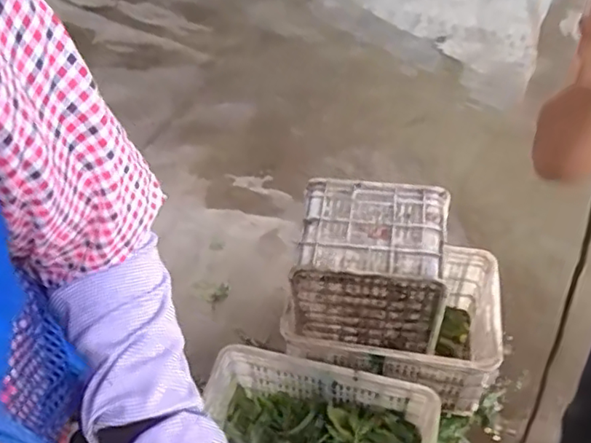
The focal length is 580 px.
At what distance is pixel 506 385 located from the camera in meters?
1.66

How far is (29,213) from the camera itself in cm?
31.5

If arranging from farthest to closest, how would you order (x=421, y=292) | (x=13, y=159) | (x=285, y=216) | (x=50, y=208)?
(x=285, y=216), (x=421, y=292), (x=50, y=208), (x=13, y=159)

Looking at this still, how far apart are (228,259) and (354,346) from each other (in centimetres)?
75.9

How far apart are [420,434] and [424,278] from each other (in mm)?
447

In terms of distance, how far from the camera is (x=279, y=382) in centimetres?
150.0

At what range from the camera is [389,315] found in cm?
137.2

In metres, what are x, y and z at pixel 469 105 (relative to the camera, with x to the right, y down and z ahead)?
(0.723, -0.482, 2.393)

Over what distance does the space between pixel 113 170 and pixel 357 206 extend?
109.2 centimetres

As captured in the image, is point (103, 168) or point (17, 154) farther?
point (103, 168)

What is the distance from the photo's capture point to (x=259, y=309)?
185.8 centimetres

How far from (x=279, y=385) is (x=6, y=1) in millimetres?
1376

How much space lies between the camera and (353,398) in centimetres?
146.4

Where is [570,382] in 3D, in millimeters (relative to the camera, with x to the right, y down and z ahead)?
(798, 466, 1676)

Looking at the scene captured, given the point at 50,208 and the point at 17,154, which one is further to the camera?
the point at 50,208

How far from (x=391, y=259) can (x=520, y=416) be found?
0.67 m

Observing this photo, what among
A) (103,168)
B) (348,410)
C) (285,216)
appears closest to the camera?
(103,168)

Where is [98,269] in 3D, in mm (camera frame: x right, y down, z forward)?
(-134, 33, 393)

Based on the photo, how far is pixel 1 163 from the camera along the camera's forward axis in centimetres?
27.0

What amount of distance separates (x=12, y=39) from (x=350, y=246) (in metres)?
1.11

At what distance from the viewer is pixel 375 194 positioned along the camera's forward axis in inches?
56.63

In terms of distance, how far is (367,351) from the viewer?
1462mm

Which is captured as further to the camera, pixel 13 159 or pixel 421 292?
pixel 421 292
